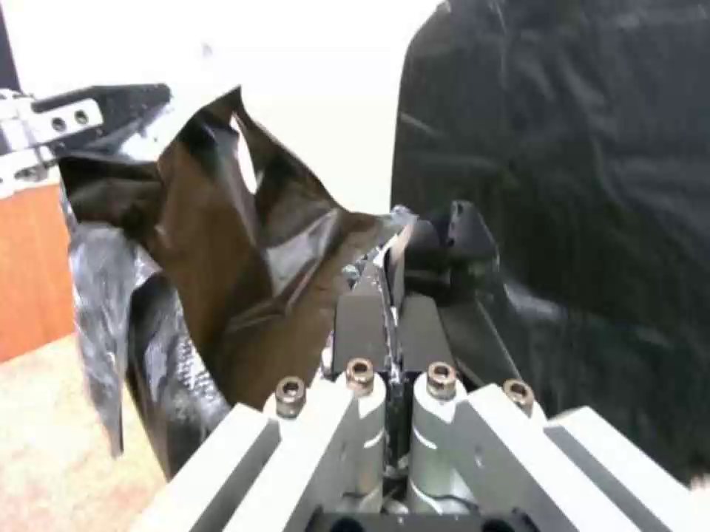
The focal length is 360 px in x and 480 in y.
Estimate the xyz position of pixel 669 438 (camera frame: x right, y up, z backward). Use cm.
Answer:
(25.3, -10.2, -28.3)

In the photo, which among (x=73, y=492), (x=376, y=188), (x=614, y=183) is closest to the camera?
(x=614, y=183)

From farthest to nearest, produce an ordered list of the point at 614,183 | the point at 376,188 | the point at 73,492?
1. the point at 73,492
2. the point at 376,188
3. the point at 614,183

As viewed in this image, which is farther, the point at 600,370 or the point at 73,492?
the point at 73,492

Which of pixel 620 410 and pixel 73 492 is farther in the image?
pixel 73 492

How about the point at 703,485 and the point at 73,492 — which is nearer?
the point at 703,485

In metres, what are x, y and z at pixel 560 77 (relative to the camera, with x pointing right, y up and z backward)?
(0.161, 0.112, -0.277)

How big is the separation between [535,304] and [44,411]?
1357 mm

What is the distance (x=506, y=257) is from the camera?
1.109 feet

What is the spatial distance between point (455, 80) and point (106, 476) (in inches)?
41.17

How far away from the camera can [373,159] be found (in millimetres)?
471

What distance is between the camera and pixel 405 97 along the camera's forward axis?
0.38 m

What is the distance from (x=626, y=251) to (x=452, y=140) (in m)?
0.16

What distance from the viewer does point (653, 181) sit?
0.25m

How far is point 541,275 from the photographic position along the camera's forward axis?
32.0 cm

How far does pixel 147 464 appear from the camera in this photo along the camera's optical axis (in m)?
0.90

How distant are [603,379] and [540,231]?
109mm

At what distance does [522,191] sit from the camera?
315 millimetres

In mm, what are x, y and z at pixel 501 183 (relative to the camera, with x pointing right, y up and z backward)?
(133, 58, -326)

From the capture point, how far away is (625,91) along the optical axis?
0.25 m

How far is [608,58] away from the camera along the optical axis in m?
0.26

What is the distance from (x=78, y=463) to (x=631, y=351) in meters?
1.18

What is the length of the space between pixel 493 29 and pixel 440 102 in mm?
67
